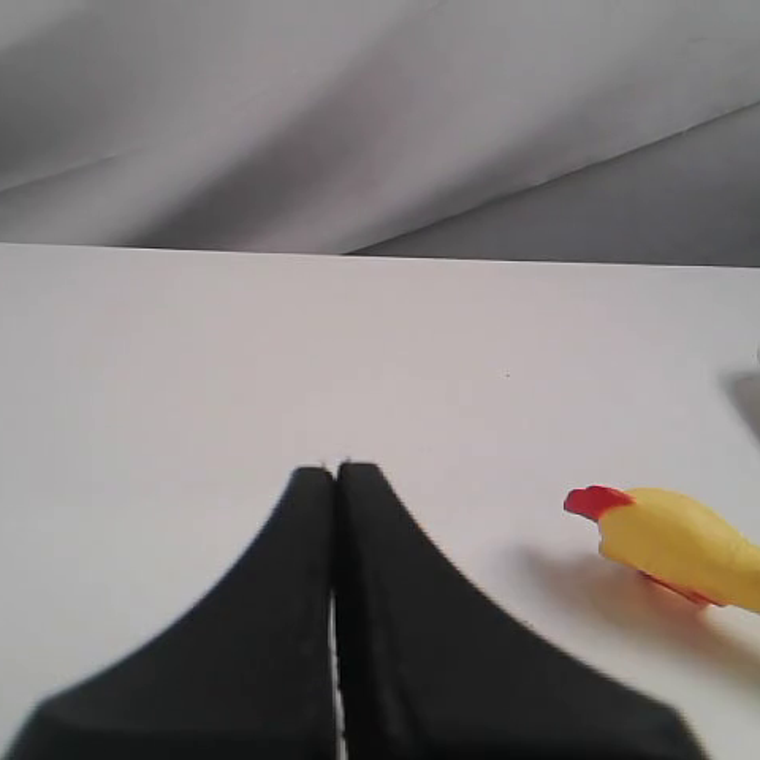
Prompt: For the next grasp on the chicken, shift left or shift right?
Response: Right, judging by the image.

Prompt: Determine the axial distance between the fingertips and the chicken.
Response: 16.6 centimeters in the pointing direction.

